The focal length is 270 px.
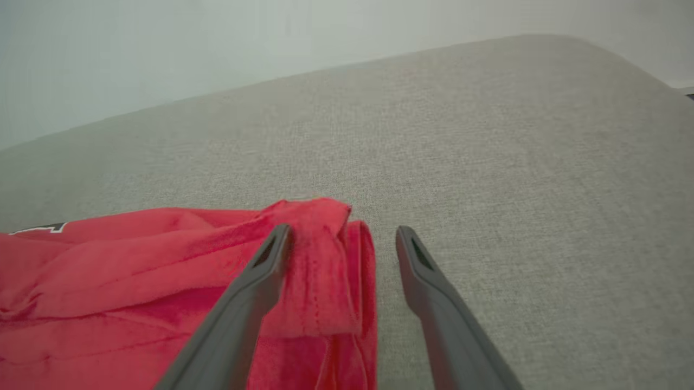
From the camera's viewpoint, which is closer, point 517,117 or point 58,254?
point 58,254

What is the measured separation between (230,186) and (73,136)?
1.141 ft

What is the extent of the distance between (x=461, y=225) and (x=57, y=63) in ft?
2.878

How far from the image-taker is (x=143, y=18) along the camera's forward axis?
505 millimetres

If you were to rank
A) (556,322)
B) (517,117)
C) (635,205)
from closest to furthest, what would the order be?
1. (556,322)
2. (635,205)
3. (517,117)

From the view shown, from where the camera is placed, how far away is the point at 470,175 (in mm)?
171

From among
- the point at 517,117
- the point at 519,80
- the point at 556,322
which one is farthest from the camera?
the point at 519,80

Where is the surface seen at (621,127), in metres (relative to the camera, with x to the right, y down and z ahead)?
(0.202, -0.049, 0.186)

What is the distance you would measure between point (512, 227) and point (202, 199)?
20.4 centimetres

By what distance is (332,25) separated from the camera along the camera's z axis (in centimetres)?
52.8

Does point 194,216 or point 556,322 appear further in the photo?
point 194,216

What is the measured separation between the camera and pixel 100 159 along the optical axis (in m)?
0.274

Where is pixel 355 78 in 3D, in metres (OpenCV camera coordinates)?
(0.011, -0.134, 0.307)

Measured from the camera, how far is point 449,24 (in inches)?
20.91

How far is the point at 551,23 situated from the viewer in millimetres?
531

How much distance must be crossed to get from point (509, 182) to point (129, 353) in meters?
0.225

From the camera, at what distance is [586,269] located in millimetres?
124

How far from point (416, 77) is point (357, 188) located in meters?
0.170

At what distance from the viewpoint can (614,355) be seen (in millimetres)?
102

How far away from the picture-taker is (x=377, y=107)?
0.803 ft

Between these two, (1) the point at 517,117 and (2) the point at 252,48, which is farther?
(2) the point at 252,48

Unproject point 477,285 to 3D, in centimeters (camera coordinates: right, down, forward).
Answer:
(6.3, 4.4, 12.8)

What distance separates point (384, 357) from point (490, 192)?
0.362ft
